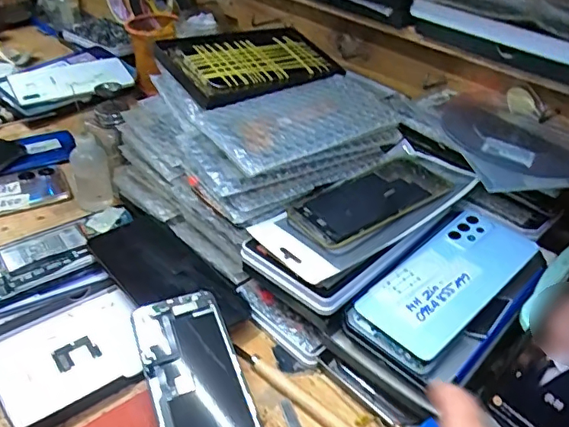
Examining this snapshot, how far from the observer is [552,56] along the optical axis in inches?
15.14

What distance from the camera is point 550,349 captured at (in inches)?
13.77

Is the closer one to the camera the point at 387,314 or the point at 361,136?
the point at 387,314

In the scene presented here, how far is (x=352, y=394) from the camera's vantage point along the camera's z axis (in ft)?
1.322

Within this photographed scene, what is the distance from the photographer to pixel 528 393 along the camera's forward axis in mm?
356

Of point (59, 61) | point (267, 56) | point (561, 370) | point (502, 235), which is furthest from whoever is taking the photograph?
point (59, 61)

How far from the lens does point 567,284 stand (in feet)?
1.146

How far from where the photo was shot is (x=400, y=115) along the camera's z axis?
0.476m

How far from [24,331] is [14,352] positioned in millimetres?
19

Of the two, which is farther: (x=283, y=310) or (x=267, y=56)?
(x=267, y=56)

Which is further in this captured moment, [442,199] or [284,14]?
[284,14]

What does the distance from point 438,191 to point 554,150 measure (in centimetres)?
9.6

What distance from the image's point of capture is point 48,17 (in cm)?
93.4

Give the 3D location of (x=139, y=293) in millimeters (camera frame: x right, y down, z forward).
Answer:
(-133, 73, 468)

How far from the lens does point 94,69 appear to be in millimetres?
750

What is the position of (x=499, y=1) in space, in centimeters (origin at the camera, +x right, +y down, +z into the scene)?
(16.3, -16.1, 38.8)

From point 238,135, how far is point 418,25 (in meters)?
0.196

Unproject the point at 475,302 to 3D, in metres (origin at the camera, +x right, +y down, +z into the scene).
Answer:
(0.144, 0.067, 0.385)

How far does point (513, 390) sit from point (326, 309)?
14.3 centimetres

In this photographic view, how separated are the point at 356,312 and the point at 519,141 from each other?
7.89 inches

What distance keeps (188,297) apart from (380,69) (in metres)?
0.338

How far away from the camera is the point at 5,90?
68.8 centimetres

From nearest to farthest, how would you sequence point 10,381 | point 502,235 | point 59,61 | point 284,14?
point 10,381, point 502,235, point 284,14, point 59,61
